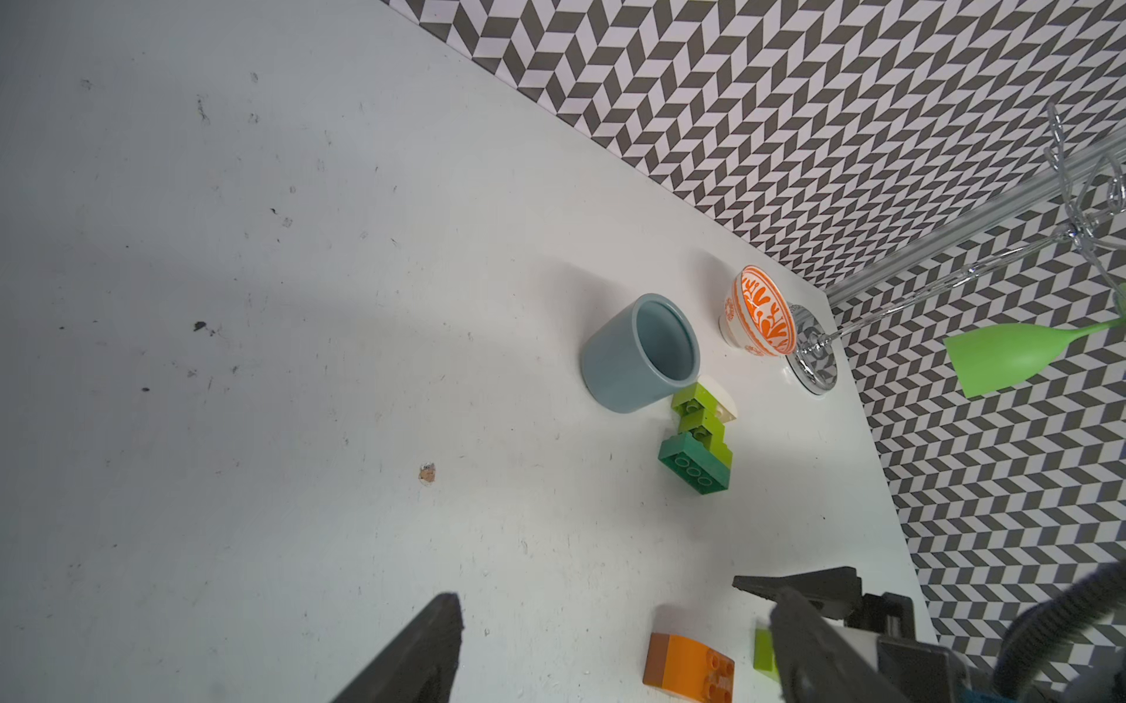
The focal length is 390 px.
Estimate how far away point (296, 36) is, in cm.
28.8
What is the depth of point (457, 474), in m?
0.25
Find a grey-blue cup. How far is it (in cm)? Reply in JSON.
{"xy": [639, 359], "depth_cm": 29.4}
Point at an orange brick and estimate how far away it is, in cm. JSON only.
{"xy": [689, 669], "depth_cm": 27.5}
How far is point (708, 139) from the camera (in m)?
0.51
